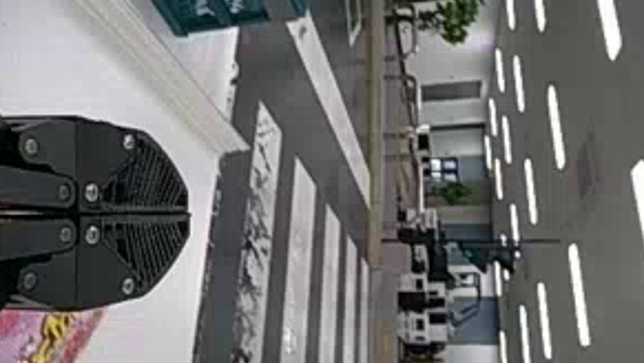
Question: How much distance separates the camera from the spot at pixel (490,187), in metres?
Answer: I'd say 12.62 m.

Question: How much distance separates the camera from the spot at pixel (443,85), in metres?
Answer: I'd say 11.93 m.

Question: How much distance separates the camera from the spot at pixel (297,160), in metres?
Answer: I'd say 3.61 m.

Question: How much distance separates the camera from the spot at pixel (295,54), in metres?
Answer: I'd say 3.73 m.

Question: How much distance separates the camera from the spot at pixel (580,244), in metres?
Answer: I'd say 5.77 m.

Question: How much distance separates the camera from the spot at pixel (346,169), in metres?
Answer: I'd say 5.42 m.

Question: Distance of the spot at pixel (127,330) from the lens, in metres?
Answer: Its depth is about 0.47 m.

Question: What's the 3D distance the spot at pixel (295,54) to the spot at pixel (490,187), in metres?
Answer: About 10.10 m apart.

